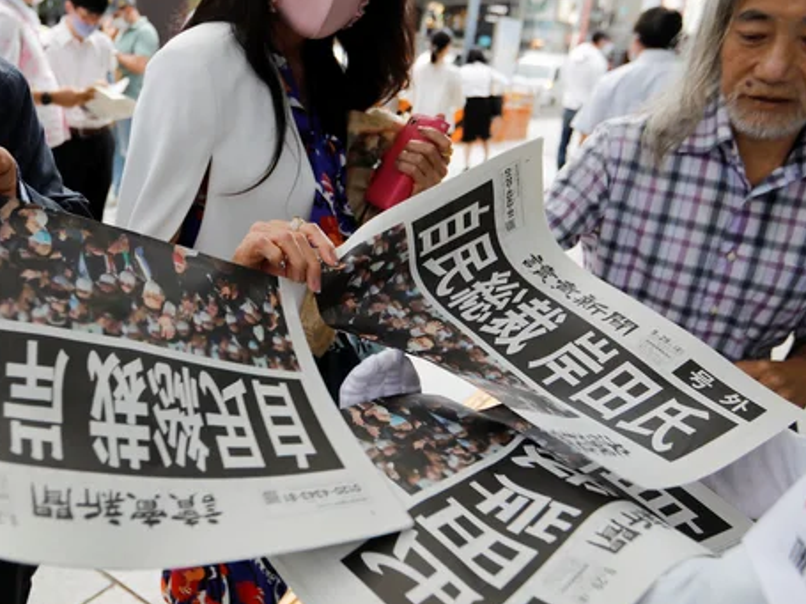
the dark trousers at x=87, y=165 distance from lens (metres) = 3.44
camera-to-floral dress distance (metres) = 1.25
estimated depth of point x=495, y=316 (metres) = 0.96
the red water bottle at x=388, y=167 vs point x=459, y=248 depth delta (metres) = 0.24
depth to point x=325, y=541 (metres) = 0.69
